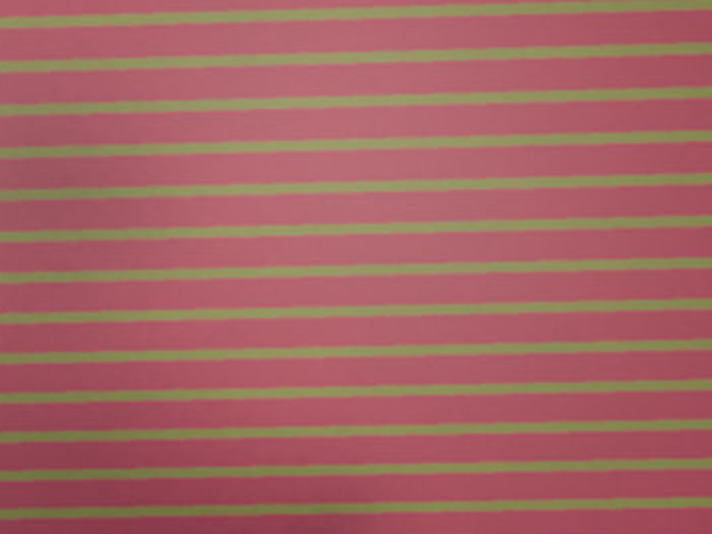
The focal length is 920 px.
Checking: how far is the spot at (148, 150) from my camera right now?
It's 7.5 inches away.
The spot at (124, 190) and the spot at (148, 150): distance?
0.4 inches
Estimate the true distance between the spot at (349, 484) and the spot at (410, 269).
I get 1.9 inches.
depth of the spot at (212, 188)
The spot at (212, 188) sits about 7.5 inches away.
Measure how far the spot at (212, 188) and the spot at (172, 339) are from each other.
About 1.3 inches.
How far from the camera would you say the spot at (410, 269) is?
7.7 inches, roughly.
